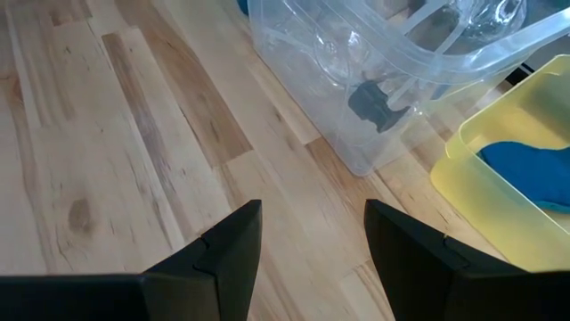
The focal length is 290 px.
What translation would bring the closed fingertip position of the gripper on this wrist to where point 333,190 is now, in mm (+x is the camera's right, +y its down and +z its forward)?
(28, 9, 156)

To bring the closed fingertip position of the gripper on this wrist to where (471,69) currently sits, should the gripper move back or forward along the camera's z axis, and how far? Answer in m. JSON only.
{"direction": "forward", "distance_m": 0.026}

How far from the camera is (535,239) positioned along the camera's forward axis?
0.664 feet

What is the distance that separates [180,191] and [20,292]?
22.6 cm

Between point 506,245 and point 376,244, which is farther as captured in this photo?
point 506,245

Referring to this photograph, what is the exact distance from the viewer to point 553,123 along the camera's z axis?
30.6cm

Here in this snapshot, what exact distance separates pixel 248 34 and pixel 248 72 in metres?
0.068

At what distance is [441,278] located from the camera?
2.43 inches

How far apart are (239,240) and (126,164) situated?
231mm

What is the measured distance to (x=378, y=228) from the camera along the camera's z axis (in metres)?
0.092

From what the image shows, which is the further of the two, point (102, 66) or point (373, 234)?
point (102, 66)

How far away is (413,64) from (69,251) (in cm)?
27.1

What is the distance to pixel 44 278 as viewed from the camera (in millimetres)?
35

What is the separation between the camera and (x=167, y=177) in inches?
10.09

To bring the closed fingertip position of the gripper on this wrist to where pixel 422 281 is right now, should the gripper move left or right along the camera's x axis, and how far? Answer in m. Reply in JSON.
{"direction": "right", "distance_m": 0.021}

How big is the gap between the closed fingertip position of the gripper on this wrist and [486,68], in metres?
0.111

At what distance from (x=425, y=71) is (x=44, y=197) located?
297mm

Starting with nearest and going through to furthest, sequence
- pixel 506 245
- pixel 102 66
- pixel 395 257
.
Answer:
pixel 395 257 < pixel 506 245 < pixel 102 66

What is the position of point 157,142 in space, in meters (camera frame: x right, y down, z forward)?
(-0.127, -0.017, 0.273)

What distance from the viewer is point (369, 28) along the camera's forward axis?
149 mm

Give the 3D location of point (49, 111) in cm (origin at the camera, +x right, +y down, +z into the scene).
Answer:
(-23.8, -4.9, 28.0)

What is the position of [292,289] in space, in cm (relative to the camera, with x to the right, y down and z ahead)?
(0.1, 9.9, 22.2)

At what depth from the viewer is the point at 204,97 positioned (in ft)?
0.999

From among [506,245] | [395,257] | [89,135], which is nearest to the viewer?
[395,257]

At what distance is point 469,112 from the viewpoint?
313 mm

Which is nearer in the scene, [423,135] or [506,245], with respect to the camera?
[506,245]

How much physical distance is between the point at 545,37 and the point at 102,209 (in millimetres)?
326
